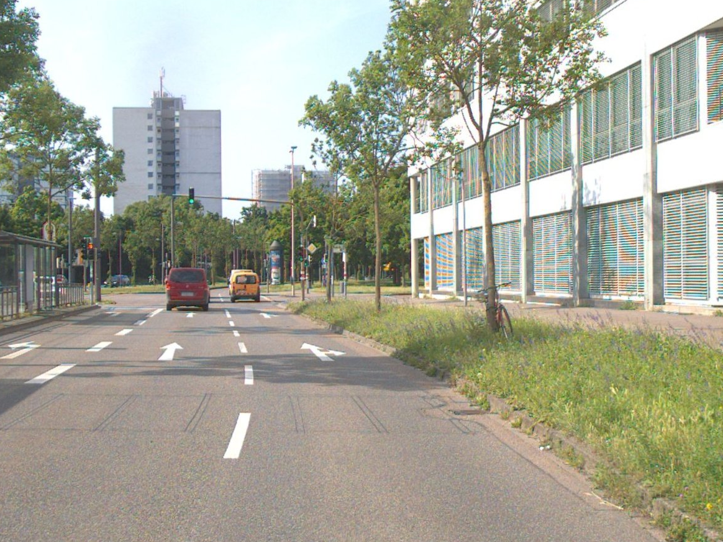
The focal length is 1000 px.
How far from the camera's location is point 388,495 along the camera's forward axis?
7.16 m

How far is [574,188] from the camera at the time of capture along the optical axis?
106 feet

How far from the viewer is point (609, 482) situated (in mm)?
7509

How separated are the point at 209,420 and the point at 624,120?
846 inches

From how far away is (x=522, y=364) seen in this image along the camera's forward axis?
44.2 ft

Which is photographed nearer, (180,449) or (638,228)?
(180,449)

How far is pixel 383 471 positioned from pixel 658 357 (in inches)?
228

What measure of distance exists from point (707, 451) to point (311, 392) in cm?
773

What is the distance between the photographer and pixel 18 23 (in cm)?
1793

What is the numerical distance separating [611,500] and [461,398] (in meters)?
6.20

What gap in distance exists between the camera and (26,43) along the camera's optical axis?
18.5 meters

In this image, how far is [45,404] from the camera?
39.4 ft

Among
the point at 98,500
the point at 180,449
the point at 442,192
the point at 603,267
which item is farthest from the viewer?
the point at 442,192

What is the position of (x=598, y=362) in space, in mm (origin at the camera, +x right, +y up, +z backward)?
(2902, -1066, -12354)

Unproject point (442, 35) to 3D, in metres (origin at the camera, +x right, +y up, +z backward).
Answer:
(1.36, 3.79, -16.93)

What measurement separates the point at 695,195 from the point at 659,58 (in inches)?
142

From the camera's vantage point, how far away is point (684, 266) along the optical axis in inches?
1007

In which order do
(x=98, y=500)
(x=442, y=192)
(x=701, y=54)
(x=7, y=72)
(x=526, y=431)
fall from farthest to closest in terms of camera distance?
1. (x=442, y=192)
2. (x=701, y=54)
3. (x=7, y=72)
4. (x=526, y=431)
5. (x=98, y=500)

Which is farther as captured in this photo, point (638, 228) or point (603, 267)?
point (603, 267)

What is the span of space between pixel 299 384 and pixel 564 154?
21180mm

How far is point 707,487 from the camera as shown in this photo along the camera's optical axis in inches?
255

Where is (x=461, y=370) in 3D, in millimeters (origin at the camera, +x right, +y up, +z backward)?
(1485, -1417, -14939)
